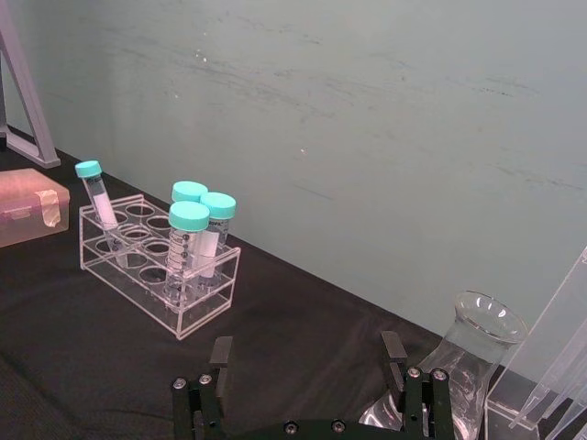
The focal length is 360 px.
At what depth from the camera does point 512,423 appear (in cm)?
33.1

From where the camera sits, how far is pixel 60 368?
0.288 m

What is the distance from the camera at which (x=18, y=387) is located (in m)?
0.266

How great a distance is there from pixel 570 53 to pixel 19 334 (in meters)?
0.813

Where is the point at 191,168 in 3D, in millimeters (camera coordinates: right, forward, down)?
(-287, 1030, -151)

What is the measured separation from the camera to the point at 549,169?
62.8 centimetres

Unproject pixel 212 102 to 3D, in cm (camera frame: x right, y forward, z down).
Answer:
(-20.5, 92.7, -30.6)

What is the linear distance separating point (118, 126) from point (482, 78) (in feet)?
3.302

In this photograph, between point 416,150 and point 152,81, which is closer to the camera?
point 416,150

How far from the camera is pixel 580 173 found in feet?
1.997

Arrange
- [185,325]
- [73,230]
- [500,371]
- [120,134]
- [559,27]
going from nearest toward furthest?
[185,325]
[500,371]
[73,230]
[559,27]
[120,134]

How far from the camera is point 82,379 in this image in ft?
0.930

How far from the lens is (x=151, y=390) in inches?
11.44

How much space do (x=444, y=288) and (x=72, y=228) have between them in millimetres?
716

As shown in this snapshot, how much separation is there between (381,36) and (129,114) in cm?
76.6

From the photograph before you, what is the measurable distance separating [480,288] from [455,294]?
5.3cm

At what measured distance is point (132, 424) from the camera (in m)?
0.263

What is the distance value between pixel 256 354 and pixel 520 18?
0.662m

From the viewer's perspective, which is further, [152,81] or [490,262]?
[152,81]

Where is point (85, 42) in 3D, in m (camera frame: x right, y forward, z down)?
(-0.620, 1.076, -0.538)

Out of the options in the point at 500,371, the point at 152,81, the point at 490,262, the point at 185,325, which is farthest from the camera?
the point at 152,81

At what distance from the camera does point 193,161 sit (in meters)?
1.019

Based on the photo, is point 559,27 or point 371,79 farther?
point 371,79
